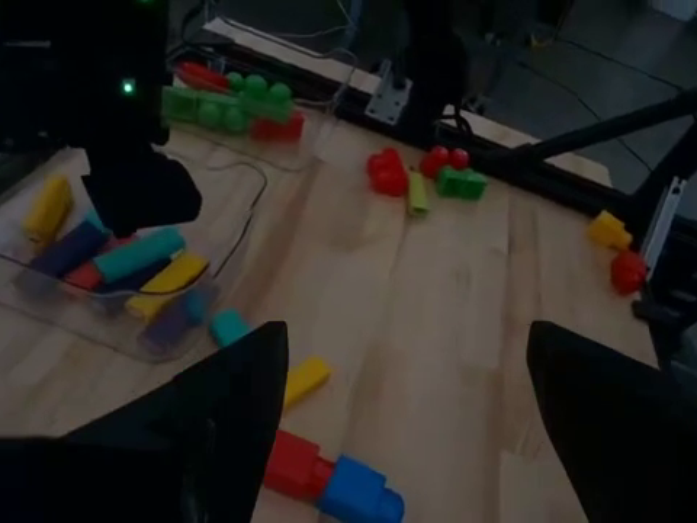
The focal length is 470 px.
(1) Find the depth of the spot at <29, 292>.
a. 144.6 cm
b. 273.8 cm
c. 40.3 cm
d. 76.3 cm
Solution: c
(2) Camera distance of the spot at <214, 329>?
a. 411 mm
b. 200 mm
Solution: a
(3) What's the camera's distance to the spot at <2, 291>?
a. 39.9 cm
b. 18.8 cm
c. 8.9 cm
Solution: a
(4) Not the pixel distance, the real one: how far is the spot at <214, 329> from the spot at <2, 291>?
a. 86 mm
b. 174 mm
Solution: b
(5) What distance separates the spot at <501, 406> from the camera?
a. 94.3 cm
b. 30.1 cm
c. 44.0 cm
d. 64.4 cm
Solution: c
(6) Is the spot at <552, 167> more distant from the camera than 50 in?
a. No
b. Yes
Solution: a
